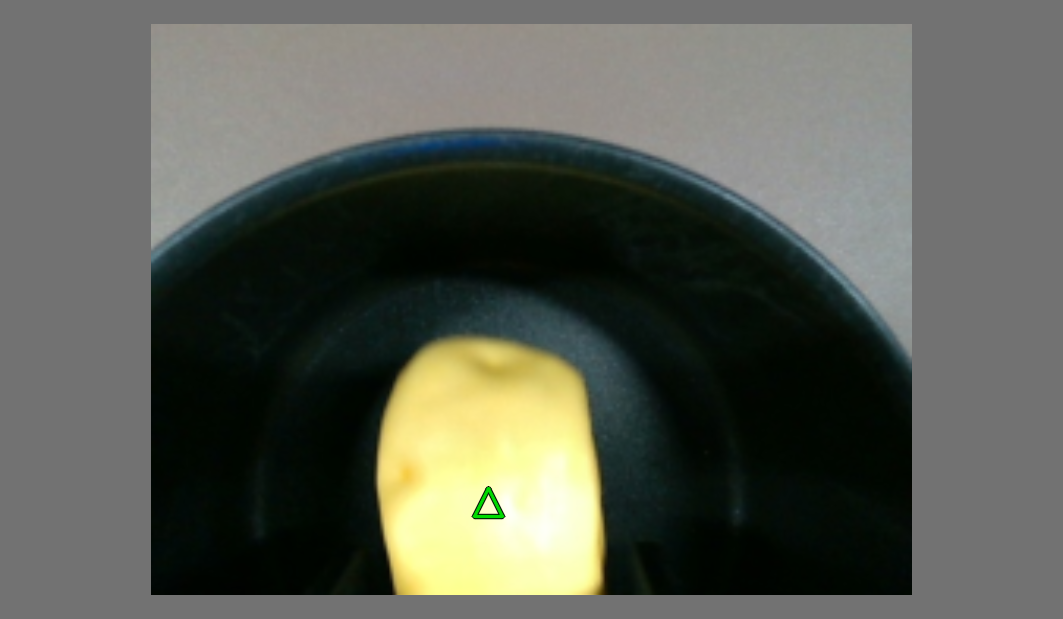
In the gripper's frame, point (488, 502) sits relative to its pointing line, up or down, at one inch up.
